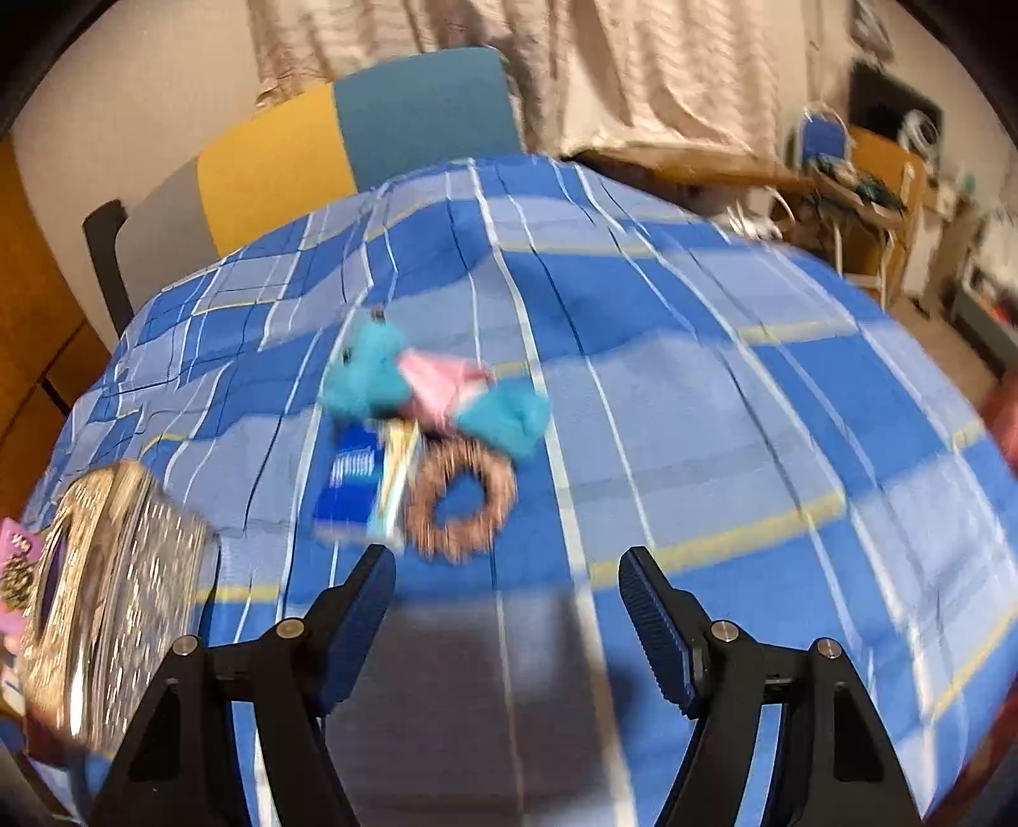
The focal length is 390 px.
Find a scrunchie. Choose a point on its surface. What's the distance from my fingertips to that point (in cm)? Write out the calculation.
Where the fingertips would meet: at (509, 552), depth ≈ 12.9 cm
Scrunchie: at (450, 457), depth ≈ 22.0 cm
Ahead = object depth − fingertip depth = 22.0 − 12.9 = 9.1 cm
Right of the fingertips ≈ -3.2 cm
Down from the fingertips ≈ -2.9 cm
Total distance = √(ahead² + right² + down²) = √(9.1² + (-3.2)² + (-2.9)²) = 10.1 cm
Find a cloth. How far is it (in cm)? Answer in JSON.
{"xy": [747, 423], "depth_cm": 21.8}
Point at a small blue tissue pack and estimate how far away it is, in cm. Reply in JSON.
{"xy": [358, 506], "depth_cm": 20.0}
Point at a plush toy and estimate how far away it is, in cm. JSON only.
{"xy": [383, 377], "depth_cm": 22.2}
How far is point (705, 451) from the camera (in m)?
0.214
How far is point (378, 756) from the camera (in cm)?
13.2
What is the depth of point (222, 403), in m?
0.324
